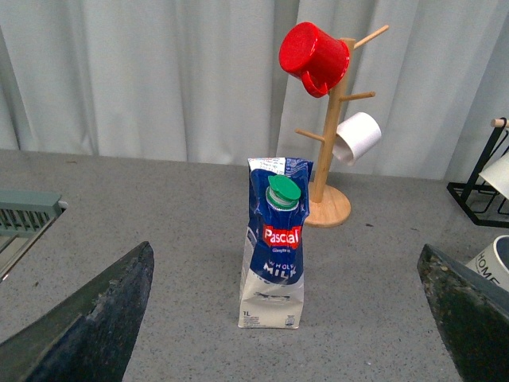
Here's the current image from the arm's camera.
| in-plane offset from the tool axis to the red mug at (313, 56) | 2.5 inches right / 0.8 inches up |
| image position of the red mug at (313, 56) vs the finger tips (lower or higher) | higher |
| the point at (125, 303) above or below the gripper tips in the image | below |
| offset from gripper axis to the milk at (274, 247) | 0.3 inches right / 4.6 inches down |
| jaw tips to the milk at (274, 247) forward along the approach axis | 5.8 inches |
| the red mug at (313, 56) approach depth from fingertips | 13.6 inches |
